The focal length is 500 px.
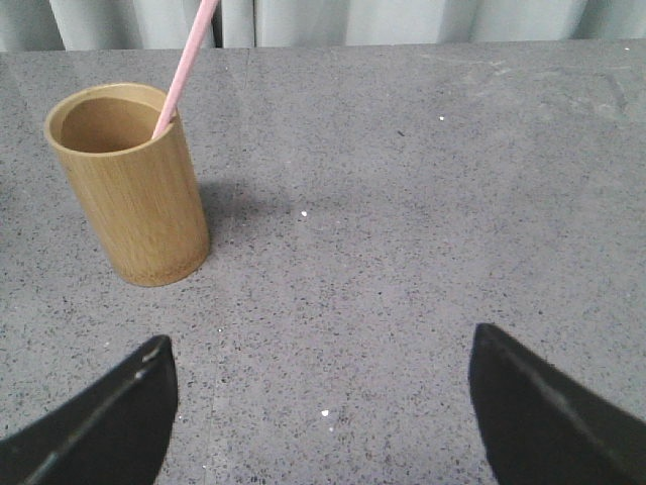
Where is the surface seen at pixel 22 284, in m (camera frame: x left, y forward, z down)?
(0.228, 0.385, 0.041)

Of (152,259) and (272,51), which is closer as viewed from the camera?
(152,259)

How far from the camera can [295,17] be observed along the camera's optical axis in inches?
24.64

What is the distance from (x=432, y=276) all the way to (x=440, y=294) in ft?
0.06

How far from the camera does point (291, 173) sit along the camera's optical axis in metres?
0.48

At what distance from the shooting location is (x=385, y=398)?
1.064 feet

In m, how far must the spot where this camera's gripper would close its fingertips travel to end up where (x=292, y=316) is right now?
0.25

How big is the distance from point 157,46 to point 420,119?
35.8 cm

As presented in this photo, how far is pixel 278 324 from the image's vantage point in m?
0.36

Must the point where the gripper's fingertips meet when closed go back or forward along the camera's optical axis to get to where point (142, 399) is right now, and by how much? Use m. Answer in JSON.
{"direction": "back", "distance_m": 0.024}

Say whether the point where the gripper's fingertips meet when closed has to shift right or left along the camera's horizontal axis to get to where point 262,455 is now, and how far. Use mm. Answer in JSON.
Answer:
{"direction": "left", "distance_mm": 37}

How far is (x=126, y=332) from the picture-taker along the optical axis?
35.6 centimetres

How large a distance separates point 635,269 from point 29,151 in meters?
0.56

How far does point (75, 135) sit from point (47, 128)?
0.089 ft

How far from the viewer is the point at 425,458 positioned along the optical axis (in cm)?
30.0

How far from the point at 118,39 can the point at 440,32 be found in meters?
0.42

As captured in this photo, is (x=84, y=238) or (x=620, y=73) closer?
(x=84, y=238)

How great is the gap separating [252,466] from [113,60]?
515 mm

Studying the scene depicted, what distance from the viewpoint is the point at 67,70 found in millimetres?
595

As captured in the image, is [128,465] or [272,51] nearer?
[128,465]

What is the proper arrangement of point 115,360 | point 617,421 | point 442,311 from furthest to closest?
1. point 442,311
2. point 115,360
3. point 617,421

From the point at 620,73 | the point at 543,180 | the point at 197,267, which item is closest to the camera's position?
the point at 197,267

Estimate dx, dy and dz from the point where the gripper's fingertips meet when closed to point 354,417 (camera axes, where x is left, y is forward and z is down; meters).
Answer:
(-0.019, 0.199, 0.086)

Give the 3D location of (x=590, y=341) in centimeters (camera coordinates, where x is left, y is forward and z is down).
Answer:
(-19.1, 35.3, 7.7)

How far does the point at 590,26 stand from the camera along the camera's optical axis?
675 mm

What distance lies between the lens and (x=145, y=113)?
1.127ft

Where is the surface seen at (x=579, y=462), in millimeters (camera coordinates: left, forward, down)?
(-36, 70, 32)
